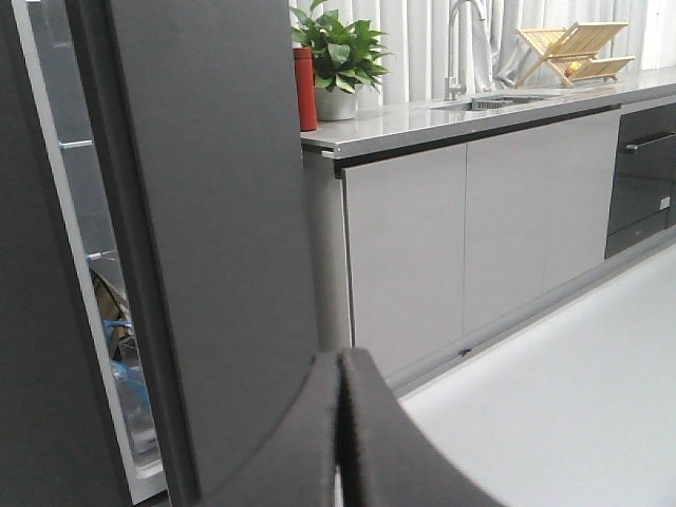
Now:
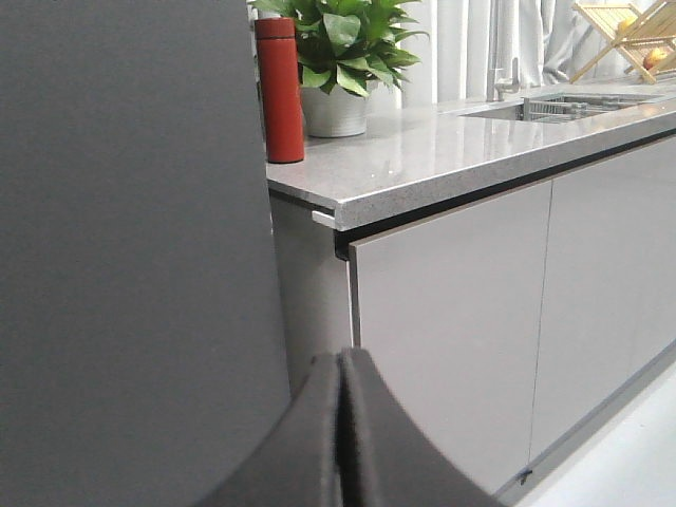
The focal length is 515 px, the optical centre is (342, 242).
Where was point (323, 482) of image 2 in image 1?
on the gripper
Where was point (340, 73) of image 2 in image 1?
[338, 79]
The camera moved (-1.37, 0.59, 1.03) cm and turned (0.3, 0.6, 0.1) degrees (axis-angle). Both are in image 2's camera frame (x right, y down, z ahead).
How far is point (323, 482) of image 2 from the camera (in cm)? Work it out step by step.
Same point in image 1: it moves with the camera, so can't triangulate
Depth by eye ≈ 6.5 cm
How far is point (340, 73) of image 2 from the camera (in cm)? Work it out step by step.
Same point in image 1: (338, 79)
Lens distortion: small
Without the rotation = (338, 79) rotated by (-0.3, -0.6, -0.1) degrees = (332, 82)
Disparity in y = 82 − 73 = 9 px, too small to triangulate
Depth by eye ≈ 99.4 cm
